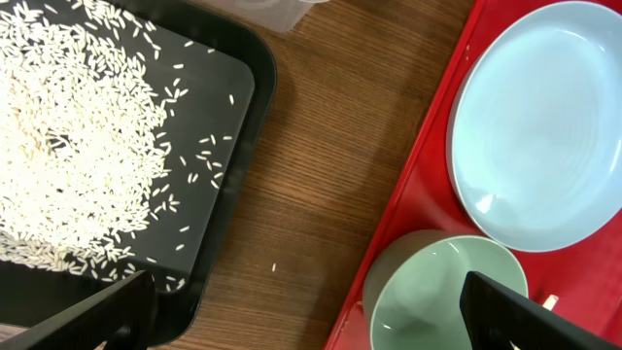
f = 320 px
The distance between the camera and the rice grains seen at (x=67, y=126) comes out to 18cm.
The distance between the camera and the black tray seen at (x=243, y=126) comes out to 20cm.
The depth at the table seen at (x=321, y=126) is 22cm.
